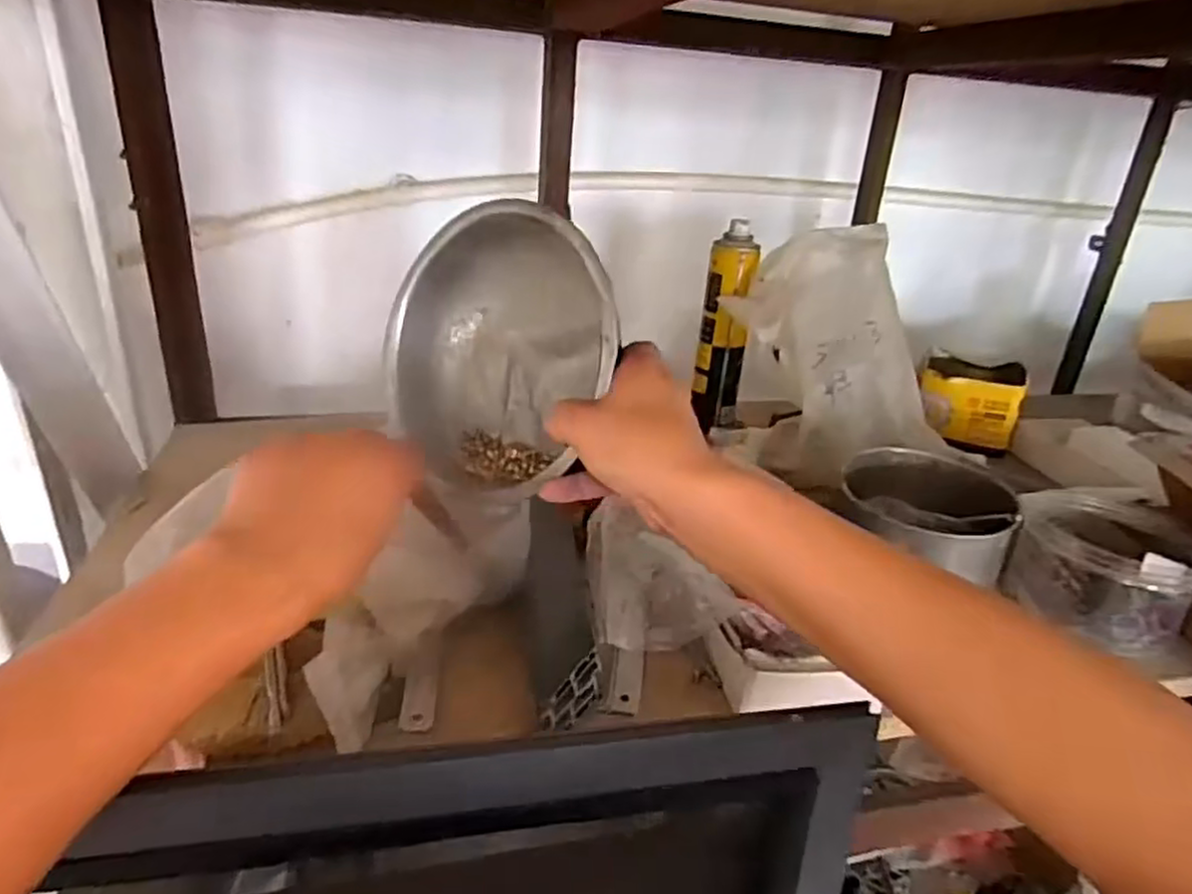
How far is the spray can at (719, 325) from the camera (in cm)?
76.6
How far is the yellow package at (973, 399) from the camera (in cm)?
84.7
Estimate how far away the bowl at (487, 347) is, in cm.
46.2
